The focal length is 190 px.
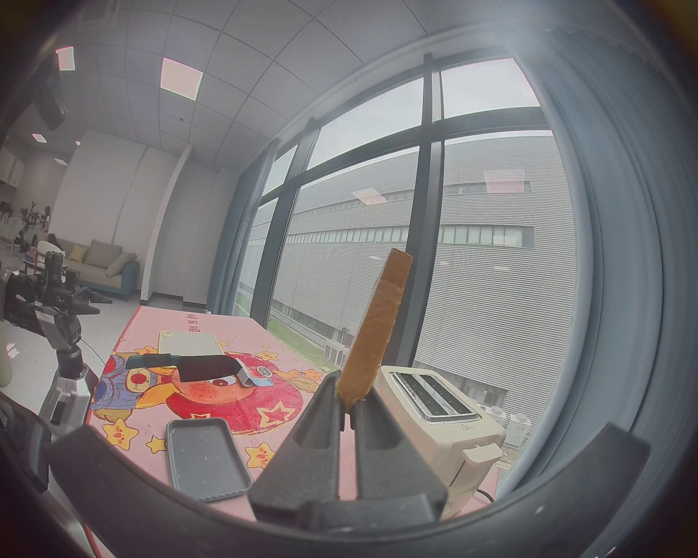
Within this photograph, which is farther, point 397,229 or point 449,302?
point 397,229

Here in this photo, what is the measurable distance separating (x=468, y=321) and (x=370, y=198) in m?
0.853

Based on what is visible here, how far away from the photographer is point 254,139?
7.339 ft

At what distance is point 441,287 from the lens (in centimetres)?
71.7

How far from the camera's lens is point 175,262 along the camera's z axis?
2760mm

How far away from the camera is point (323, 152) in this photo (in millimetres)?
1658

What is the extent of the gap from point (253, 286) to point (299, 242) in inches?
32.95

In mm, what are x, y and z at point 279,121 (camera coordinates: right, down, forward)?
(-874, -1998, 1875)

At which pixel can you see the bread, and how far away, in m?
[375, 326], 0.071 m

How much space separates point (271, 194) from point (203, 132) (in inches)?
67.79

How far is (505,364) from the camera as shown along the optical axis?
49.1 centimetres

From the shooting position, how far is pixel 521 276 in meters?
0.513

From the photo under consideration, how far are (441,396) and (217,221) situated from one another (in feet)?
13.851

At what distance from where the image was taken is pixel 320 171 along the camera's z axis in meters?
1.494

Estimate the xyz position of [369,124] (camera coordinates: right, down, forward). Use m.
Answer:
(0.166, -1.233, 1.244)

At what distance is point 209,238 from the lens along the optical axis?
123.14 inches

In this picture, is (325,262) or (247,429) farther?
(325,262)

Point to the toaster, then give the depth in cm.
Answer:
(436,417), 18.7 cm

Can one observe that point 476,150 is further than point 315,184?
No
